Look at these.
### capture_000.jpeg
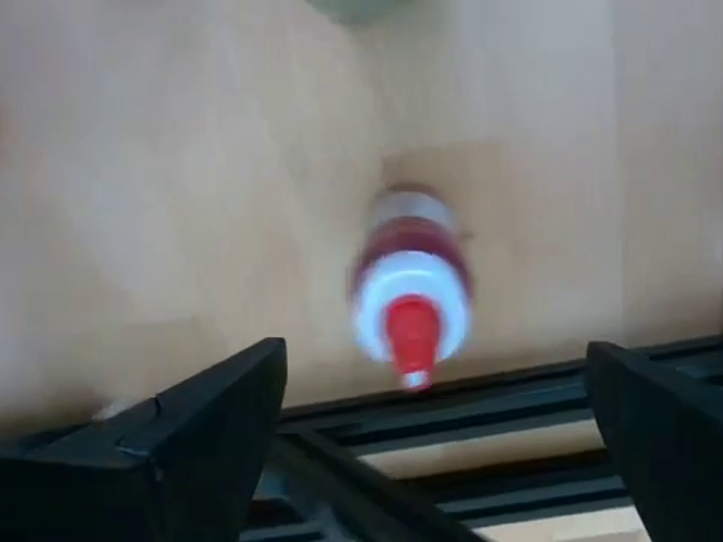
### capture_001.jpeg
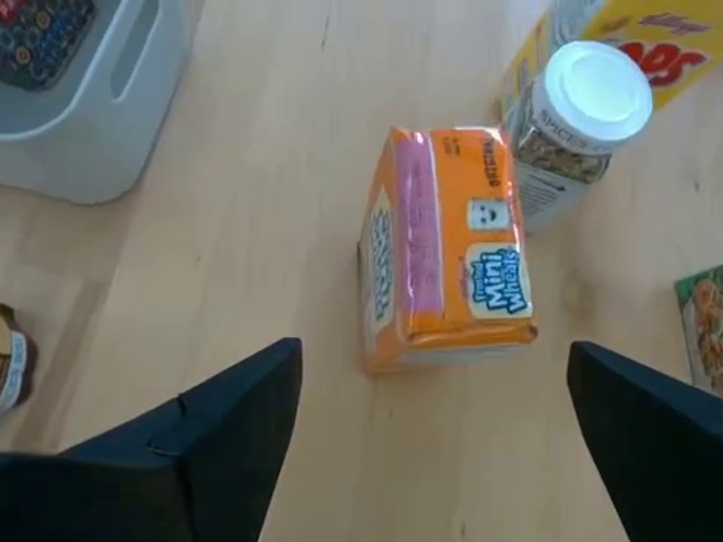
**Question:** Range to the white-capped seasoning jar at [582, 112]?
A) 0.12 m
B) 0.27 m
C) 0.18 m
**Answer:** C)

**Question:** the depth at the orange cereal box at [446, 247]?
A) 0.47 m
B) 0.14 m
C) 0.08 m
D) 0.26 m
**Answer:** B)

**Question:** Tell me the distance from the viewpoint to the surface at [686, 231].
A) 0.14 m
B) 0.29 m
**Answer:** B)

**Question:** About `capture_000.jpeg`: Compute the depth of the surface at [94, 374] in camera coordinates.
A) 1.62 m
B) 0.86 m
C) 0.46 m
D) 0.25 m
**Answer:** D)

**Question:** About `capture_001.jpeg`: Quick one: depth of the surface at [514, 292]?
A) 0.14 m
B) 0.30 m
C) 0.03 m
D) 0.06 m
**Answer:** A)

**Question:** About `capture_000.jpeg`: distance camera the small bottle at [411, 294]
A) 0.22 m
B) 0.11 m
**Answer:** B)

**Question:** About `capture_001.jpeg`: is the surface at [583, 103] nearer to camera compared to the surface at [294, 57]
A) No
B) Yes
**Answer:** B)

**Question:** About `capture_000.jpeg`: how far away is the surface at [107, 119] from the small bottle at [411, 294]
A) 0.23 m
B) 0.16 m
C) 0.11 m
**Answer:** B)

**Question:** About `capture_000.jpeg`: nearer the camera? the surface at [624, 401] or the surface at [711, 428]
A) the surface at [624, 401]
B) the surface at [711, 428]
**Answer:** B)

